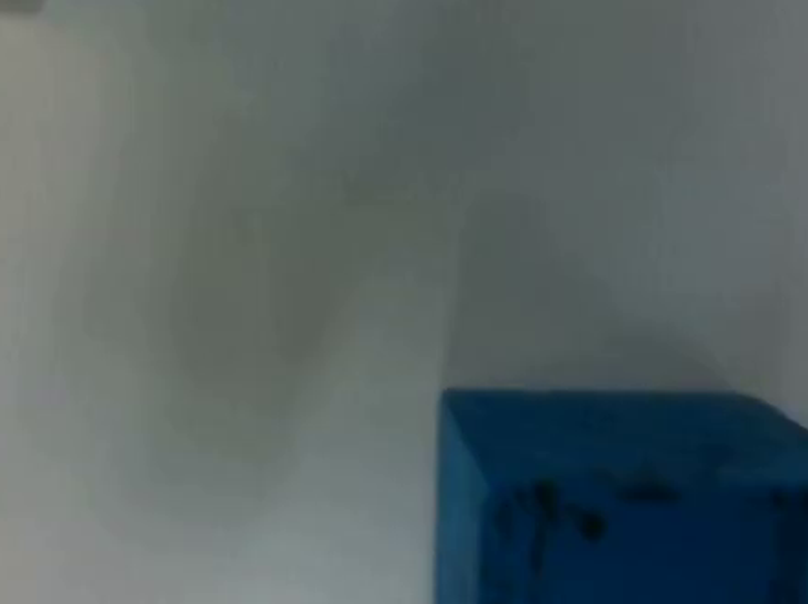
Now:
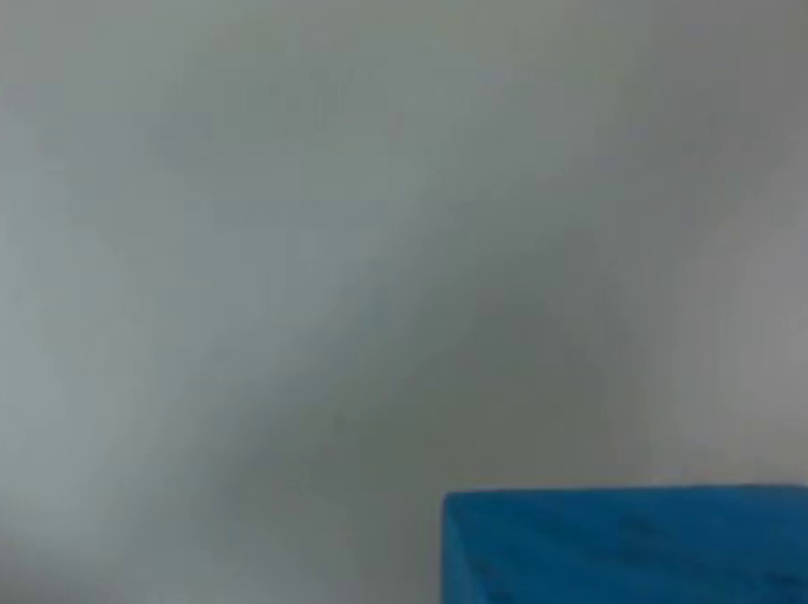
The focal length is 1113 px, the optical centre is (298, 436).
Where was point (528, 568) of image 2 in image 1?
moved
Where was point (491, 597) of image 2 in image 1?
moved
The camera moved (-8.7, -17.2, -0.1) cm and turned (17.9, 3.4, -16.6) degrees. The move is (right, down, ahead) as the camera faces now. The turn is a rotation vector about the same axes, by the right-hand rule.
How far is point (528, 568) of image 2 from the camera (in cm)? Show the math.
In image 1: it moved, so can't triangulate
Depth ≈ 13.1 cm
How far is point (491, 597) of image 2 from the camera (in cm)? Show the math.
In image 1: it moved, so can't triangulate
Depth ≈ 12.4 cm
